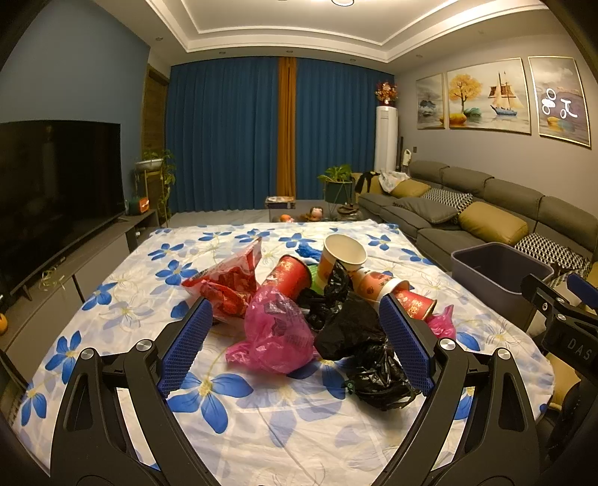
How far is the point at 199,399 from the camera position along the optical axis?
0.186 m

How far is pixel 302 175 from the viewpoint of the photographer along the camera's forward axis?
3406 millimetres

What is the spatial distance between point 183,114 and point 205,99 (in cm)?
40.8

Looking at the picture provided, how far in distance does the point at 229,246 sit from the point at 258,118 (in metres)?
3.033

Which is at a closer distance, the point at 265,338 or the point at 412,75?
the point at 265,338

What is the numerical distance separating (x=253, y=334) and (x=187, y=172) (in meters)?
3.471

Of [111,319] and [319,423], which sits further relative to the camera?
[111,319]

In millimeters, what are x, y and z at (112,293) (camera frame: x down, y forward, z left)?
(112, 335, 369)

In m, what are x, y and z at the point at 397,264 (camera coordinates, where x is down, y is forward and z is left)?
(0.063, 0.495, -0.236)

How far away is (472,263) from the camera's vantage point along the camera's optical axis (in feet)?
1.529

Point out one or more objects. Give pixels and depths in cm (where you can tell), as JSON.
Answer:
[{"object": "tabletop", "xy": [262, 430], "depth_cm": 16.1}, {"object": "sofa", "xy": [514, 194]}]

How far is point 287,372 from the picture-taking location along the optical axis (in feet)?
0.731

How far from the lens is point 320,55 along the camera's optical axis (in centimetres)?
258.9

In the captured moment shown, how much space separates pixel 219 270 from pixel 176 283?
0.161 m

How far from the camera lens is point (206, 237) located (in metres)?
0.623

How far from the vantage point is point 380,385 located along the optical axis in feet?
0.612

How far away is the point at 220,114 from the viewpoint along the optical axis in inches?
113.79

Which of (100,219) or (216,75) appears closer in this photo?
(100,219)
